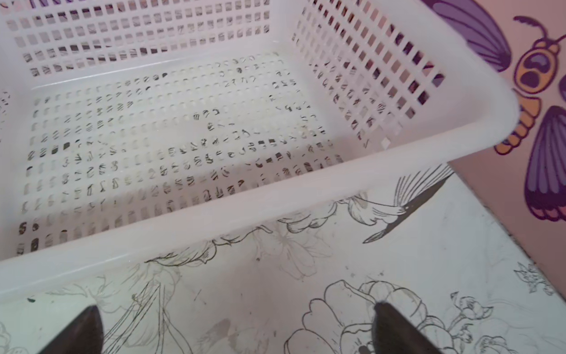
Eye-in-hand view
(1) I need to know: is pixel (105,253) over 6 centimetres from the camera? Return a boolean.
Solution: true
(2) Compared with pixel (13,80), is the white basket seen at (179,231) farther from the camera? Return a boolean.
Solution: false
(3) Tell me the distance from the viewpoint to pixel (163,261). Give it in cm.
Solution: Pixel (163,261) sits about 21.0 centimetres away.
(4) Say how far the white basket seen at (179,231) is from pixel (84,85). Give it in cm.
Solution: Somewhere around 24.9 centimetres.
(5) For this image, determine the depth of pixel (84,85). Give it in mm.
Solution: The depth is 274 millimetres.
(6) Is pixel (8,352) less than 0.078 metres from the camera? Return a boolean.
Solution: false
